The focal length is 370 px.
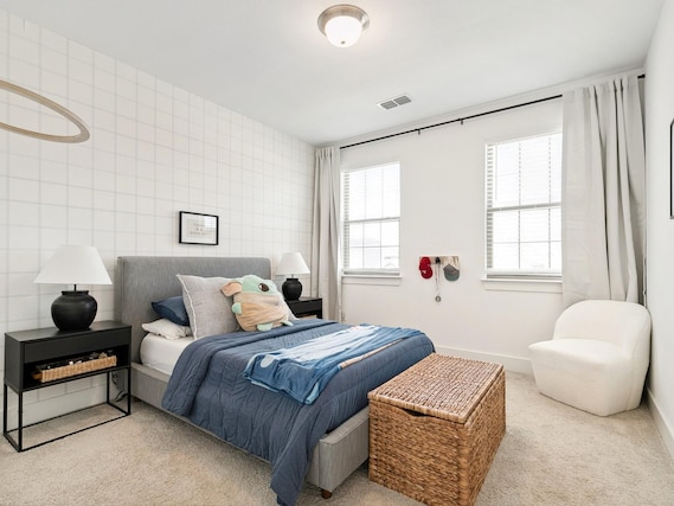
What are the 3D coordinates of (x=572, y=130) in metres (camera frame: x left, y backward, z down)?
(-2.10, -3.27, -1.09)

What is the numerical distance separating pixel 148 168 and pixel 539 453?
353cm

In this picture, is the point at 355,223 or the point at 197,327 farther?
the point at 355,223

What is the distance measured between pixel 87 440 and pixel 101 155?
79.5 inches

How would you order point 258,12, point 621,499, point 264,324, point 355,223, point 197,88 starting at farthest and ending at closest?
1. point 355,223
2. point 197,88
3. point 264,324
4. point 258,12
5. point 621,499

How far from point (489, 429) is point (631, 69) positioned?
316 cm

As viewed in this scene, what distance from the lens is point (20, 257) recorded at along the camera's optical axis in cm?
245

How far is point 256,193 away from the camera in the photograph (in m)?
4.20

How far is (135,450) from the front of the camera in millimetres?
2140

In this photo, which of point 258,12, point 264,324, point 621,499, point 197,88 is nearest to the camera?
point 621,499

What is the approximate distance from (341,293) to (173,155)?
101 inches

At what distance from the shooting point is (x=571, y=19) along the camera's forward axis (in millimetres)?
2449

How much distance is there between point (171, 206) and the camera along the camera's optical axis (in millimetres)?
3363

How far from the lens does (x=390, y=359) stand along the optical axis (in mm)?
2258

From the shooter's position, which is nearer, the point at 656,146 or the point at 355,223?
the point at 656,146

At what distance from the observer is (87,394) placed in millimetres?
2770

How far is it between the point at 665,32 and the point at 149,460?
4.00 meters

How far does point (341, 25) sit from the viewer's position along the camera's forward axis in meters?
2.36

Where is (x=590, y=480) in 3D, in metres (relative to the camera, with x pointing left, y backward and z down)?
(-1.28, -1.86, 1.15)

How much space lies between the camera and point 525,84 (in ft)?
11.0

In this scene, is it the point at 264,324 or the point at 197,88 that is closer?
the point at 264,324

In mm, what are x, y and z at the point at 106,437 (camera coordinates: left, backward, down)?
(1444, -2301, 1154)

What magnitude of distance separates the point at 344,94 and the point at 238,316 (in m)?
2.28
